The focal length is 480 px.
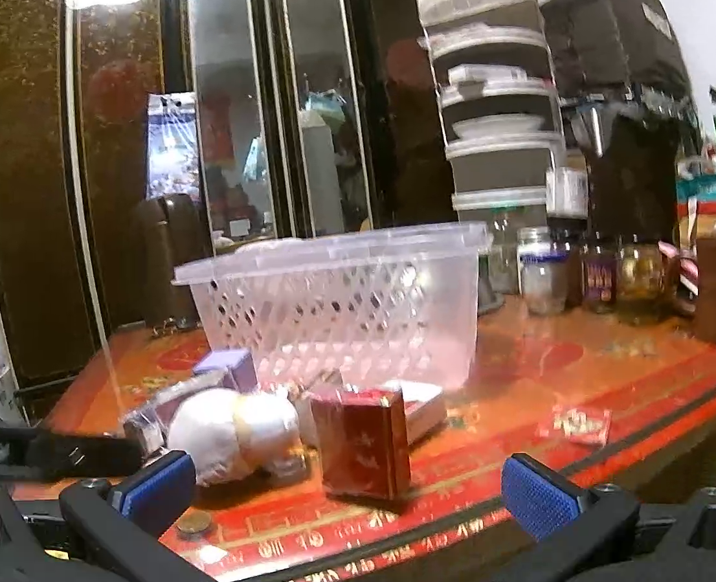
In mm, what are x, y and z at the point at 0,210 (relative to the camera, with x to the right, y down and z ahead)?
(-1054, -273, 1133)

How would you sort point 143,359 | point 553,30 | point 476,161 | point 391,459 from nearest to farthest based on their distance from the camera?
point 391,459
point 143,359
point 476,161
point 553,30

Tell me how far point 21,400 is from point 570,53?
1.925 meters

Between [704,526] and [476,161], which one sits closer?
[704,526]

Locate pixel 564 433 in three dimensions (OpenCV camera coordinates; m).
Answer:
(0.143, 0.095, 0.298)

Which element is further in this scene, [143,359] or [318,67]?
[318,67]

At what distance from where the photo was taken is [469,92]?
0.804 meters

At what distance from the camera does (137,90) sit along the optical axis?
1269mm

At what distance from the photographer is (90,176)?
1.240 m

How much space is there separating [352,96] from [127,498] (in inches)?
63.35

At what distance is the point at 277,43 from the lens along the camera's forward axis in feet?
4.675

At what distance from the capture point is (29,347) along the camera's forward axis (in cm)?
120.7

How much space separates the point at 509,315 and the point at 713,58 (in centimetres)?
116.4

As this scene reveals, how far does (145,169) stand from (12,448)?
1.347 meters

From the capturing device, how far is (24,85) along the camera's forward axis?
1113mm

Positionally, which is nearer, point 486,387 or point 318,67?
point 486,387

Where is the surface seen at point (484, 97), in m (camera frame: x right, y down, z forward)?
(0.225, -0.350, 0.795)

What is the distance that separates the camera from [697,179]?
0.948 metres

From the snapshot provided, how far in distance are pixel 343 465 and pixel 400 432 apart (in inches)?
1.49

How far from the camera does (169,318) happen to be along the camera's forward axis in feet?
2.921

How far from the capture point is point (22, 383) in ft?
3.954

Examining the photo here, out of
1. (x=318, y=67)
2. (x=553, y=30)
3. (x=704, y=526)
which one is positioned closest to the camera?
(x=704, y=526)

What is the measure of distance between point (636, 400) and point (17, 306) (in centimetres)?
150.3
